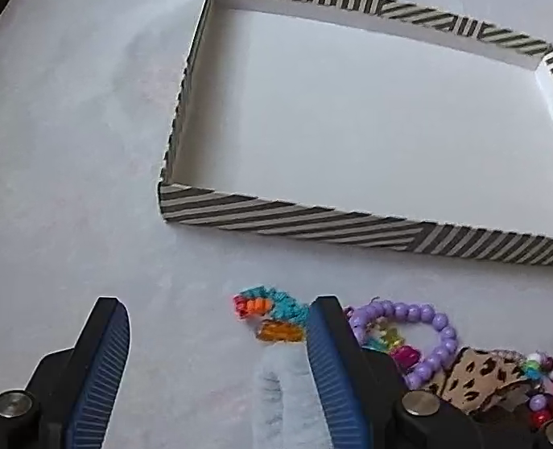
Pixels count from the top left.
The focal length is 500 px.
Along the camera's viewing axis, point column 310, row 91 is 35.4 cm out.
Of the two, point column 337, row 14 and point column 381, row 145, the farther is point column 337, row 14.
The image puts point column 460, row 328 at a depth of 27.1 cm.
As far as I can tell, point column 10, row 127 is 29.4 cm from the camera.
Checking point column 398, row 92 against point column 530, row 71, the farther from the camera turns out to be point column 530, row 71.
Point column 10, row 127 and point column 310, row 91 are 21.6 cm apart.
